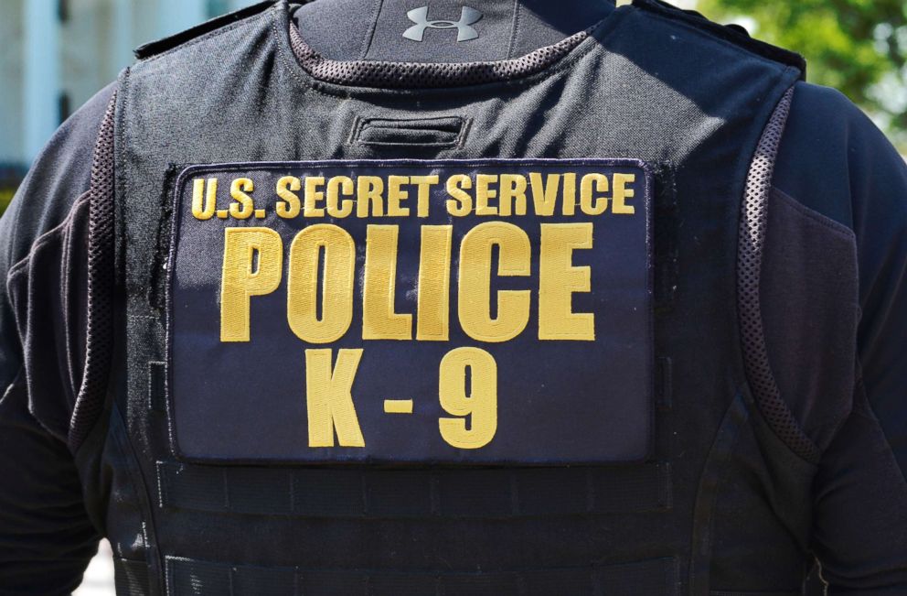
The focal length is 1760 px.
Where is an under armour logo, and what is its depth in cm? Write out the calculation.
Location: (442, 25)
Edges: (403, 32), (481, 17)
Size in pixels = √((481 - 403)² + (32 - 17)²) = 79 px
Actual size ≈ 4.8 cm
Depth = focal length · actual size / size in pixels = 1760 · 4.8 / 79 = 106.9 cm
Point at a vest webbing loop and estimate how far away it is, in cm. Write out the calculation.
Location: (417, 491)
Edges: (161, 491), (669, 491)
Size in pixels = 669 - 161 = 508 px
Actual size ≈ 29.3 cm
Depth = focal length · actual size / size in pixels = 1760 · 29.3 / 508 = 101.5 cm
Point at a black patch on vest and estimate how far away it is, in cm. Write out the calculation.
Location: (412, 313)
Edges: (167, 317), (650, 309)
Size in pixels = √((650 - 167)² + (317 - 309)²) = 483 px
Actual size ≈ 27.5 cm
Depth = focal length · actual size / size in pixels = 1760 · 27.5 / 483 = 100.2 cm
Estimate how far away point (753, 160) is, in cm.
99.9
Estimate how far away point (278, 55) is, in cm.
107.1
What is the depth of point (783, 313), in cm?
98.4
